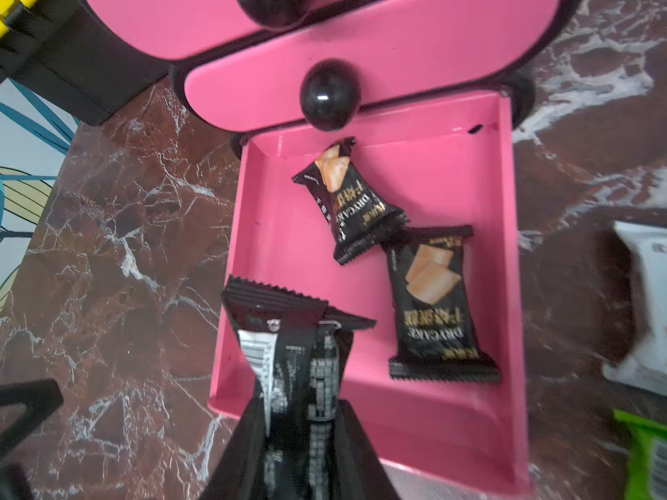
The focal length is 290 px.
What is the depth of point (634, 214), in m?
0.157
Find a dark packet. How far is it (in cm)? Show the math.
Location: (361, 218)
Opposite edges: (317, 158), (375, 243)
Apparent span = √((375 - 317)² + (243 - 158)²) = 103 px
Physical span ≈ 6.8 cm
Distance = focal length × physical span / apparent span = 290 × 6.8 / 103 = 19.1 cm
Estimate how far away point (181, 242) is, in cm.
29.1
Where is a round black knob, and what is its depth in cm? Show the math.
Location: (330, 89)
Opposite edges: (300, 99), (359, 91)
Apparent span = √((359 - 300)² + (99 - 91)²) = 60 px
Physical span ≈ 2.8 cm
Distance = focal length × physical span / apparent span = 290 × 2.8 / 60 = 13.5 cm
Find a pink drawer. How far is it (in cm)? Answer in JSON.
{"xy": [449, 431], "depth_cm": 15.6}
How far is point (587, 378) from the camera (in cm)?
14.9
